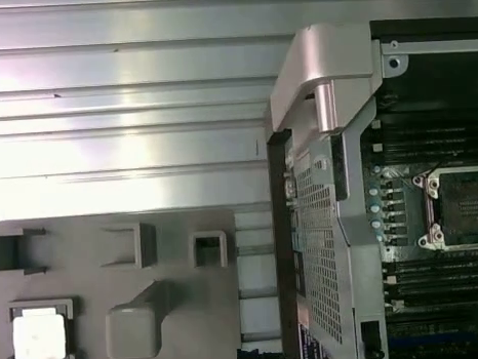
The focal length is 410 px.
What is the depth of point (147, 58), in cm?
38.0
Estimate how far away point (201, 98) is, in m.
0.380
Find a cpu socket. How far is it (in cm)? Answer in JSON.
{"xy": [475, 203], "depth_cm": 36.7}
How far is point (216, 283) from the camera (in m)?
0.369
